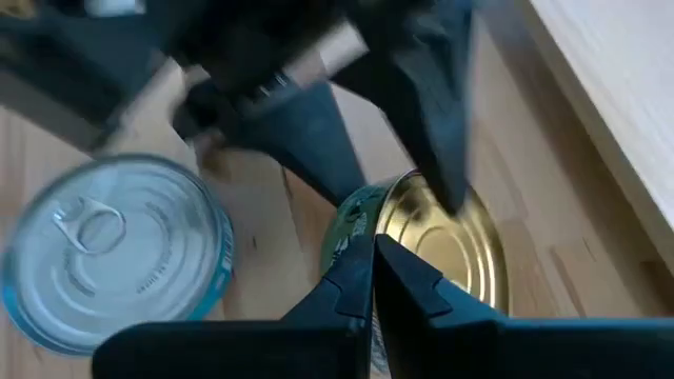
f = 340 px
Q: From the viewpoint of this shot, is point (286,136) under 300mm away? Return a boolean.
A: True
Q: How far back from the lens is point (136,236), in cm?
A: 14.9cm.
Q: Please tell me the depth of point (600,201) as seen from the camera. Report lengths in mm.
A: 204mm.
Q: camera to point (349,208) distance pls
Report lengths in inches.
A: 5.3in.
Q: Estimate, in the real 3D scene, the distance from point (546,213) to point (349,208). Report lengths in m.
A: 0.134m.
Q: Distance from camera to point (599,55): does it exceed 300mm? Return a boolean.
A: False
